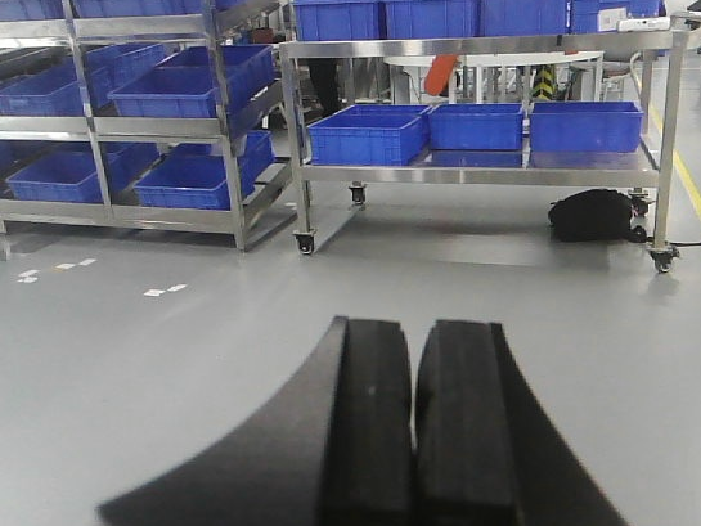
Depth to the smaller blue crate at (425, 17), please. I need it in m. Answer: 2.409 m
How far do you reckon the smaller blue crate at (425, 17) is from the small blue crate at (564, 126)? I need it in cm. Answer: 72.5 cm
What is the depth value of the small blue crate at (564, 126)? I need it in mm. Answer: 2622 mm
